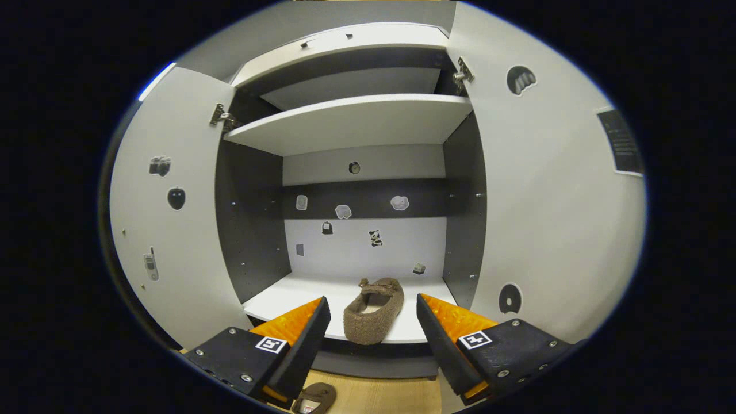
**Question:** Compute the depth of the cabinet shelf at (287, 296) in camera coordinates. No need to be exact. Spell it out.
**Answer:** Four hundred fourteen millimetres

